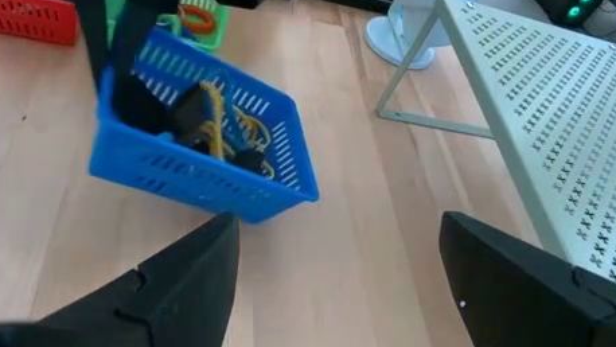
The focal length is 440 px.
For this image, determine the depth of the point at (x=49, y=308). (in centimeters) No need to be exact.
28 centimeters from the camera.
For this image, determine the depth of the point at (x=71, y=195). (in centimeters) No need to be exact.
33 centimeters from the camera.
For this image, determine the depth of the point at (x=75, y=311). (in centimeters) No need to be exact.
6 centimeters from the camera.
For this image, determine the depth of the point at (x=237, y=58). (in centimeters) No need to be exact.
49 centimeters from the camera.
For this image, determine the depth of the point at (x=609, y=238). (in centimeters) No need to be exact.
25 centimeters from the camera.
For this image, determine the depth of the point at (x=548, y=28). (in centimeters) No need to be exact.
42 centimeters from the camera.
